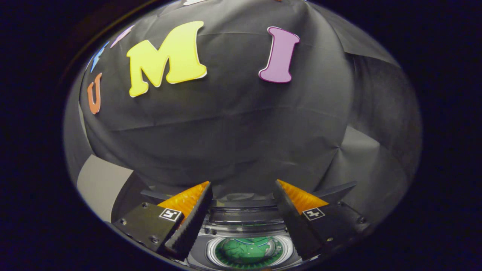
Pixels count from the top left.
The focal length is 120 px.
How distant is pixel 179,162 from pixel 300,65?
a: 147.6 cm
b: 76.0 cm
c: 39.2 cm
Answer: b
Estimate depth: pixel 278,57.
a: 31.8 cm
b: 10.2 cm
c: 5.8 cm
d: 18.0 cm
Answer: a
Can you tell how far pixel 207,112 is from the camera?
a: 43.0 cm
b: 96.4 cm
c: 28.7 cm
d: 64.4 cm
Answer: a
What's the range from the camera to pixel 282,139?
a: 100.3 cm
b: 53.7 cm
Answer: b
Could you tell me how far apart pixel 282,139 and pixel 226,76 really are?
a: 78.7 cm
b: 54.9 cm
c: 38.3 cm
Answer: c
